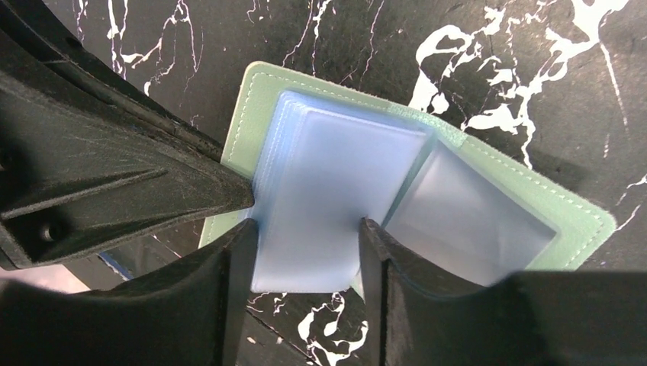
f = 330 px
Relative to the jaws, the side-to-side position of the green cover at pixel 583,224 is 10.5 cm right.
